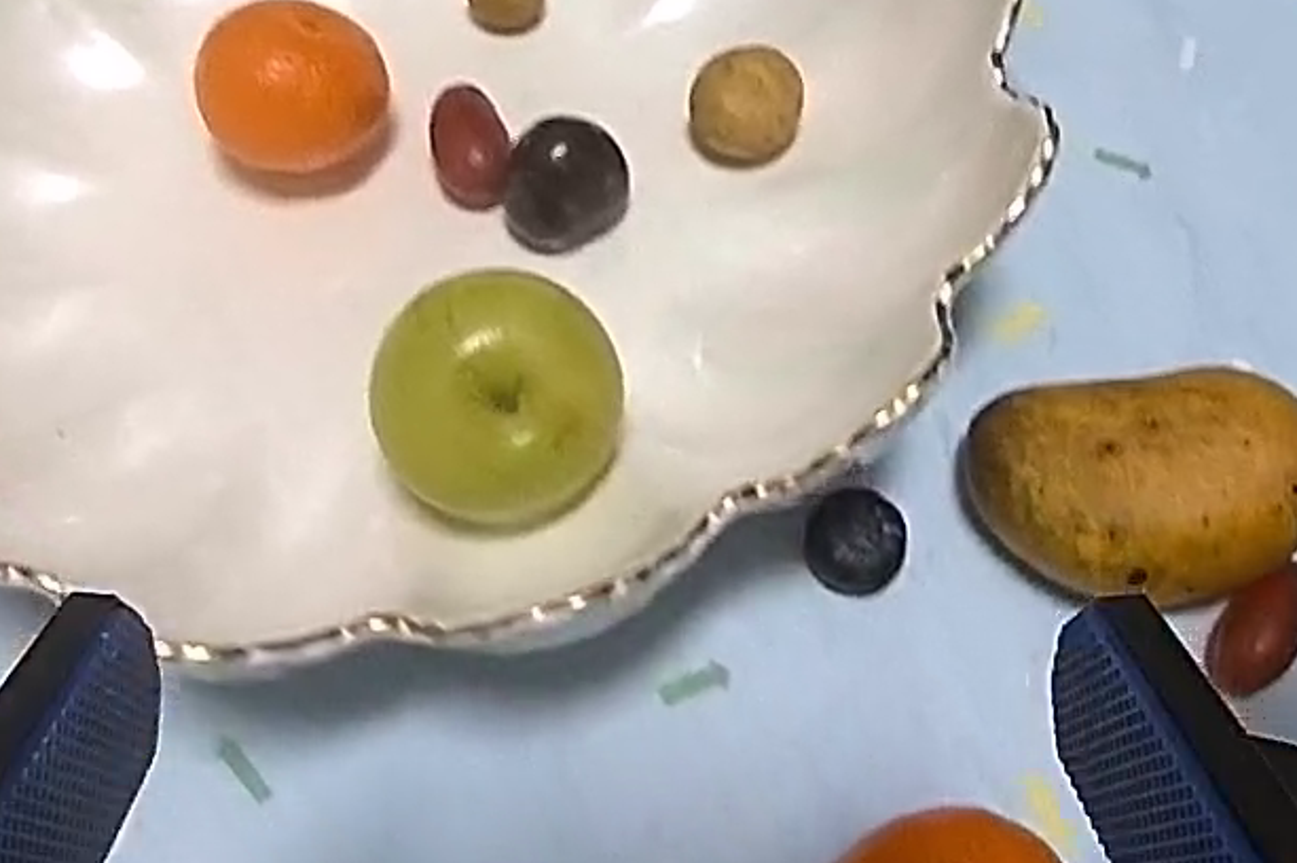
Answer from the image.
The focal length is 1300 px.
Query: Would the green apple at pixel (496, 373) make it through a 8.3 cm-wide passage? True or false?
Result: true
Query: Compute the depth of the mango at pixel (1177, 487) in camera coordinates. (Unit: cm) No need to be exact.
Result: 22 cm
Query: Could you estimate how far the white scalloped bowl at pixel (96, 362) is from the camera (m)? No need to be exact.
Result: 0.28 m
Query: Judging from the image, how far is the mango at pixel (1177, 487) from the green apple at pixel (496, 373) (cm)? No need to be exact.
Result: 13 cm
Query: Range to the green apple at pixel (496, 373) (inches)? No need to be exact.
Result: 9 in
